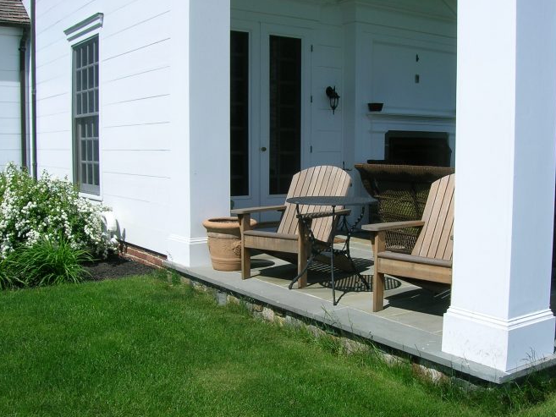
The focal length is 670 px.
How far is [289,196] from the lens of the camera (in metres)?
5.66

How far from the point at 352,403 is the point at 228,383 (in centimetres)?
68

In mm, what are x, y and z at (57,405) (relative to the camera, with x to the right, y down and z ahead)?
(-1074, 959, 3291)

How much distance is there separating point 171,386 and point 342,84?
5610 mm

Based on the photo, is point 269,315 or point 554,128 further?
point 269,315

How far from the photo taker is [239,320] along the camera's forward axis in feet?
15.6

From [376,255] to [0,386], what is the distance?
2267 mm

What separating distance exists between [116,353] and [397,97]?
19.0ft

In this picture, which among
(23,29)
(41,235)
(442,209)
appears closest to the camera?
(442,209)

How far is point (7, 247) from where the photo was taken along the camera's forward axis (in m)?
6.38

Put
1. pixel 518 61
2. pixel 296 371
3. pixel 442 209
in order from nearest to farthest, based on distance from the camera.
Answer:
pixel 518 61 < pixel 296 371 < pixel 442 209

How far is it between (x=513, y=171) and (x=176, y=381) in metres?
2.02

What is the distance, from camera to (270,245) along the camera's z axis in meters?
5.11

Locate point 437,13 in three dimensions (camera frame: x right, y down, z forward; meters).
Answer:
(2.12, -2.61, 8.96)

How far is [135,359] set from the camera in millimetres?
3919

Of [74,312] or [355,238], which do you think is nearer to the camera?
[74,312]

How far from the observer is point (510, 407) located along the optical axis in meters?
3.13

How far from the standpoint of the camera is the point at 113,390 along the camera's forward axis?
3466 mm

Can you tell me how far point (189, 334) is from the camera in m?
4.40

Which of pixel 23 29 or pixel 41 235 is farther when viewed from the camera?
pixel 23 29

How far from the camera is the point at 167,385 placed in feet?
11.6

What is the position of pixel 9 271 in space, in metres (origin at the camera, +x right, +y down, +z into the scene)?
(-2.39, 0.56, 6.06)

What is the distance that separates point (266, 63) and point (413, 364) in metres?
4.96
